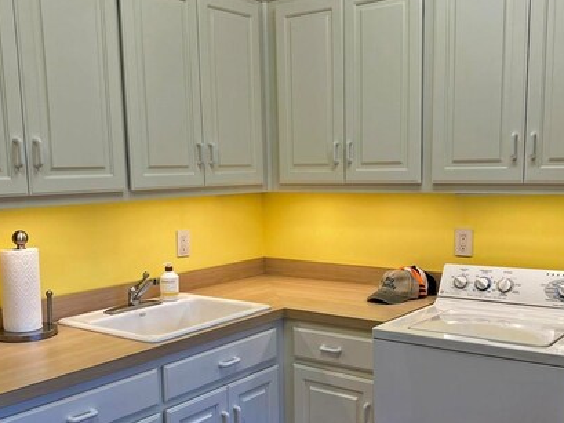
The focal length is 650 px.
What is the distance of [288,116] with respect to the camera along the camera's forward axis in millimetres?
2868

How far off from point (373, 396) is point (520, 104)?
1167 millimetres

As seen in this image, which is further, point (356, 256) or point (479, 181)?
point (356, 256)

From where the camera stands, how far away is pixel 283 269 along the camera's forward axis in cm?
331

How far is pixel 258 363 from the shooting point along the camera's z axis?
2465mm

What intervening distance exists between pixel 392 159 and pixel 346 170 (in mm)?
220

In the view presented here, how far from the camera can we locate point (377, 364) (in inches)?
85.8

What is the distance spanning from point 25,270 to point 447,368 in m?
1.40

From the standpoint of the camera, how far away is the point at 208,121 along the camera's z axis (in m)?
2.66

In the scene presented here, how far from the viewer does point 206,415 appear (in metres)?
2.26

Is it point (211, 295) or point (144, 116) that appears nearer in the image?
point (144, 116)

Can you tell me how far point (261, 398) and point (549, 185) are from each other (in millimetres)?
1335

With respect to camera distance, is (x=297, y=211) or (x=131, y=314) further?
(x=297, y=211)

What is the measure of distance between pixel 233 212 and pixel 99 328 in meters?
1.10

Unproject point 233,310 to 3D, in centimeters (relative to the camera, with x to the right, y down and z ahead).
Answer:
(-20, 41, 265)

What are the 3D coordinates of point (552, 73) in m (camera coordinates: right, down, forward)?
(0.92, -0.47, 2.19)

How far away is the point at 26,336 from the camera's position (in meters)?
2.15

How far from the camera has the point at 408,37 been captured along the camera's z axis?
2.49m

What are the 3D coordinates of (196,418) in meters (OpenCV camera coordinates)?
(-0.30, 0.72, 2.22)

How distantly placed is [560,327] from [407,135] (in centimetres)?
92

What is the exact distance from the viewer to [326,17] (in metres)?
2.72
